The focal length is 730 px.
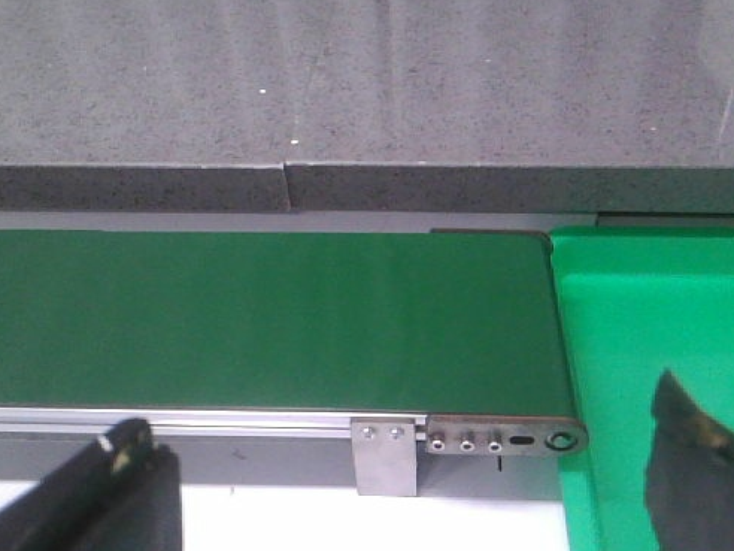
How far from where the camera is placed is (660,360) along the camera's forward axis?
0.484 metres

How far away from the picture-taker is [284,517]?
16.34 inches

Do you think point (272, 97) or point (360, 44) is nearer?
point (272, 97)

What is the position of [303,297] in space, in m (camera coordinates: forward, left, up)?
(0.444, 0.038, -0.013)

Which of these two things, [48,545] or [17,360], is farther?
[17,360]

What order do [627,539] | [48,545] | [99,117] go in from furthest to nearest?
[99,117]
[627,539]
[48,545]

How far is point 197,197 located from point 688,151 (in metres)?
0.347

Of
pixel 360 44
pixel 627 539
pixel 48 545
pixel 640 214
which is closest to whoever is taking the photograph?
pixel 48 545

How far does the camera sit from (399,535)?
0.403m

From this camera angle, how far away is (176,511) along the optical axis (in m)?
0.121

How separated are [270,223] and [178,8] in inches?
13.08

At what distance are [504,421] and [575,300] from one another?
0.190 metres

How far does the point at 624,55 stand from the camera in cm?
62.2

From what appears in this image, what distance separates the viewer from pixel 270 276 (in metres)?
0.460

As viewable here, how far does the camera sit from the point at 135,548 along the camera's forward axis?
10.3cm

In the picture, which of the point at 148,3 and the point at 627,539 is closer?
the point at 627,539

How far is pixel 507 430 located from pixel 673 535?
269 millimetres

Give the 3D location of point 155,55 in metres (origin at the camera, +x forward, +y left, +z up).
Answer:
(0.663, 0.188, 0.196)

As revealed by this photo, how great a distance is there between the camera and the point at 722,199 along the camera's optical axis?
1.639 feet

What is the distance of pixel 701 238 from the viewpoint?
0.524 meters

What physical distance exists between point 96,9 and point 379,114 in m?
0.371

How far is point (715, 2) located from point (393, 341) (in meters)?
0.528

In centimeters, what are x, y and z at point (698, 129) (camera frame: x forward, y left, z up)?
(52.3, -23.9, 10.5)
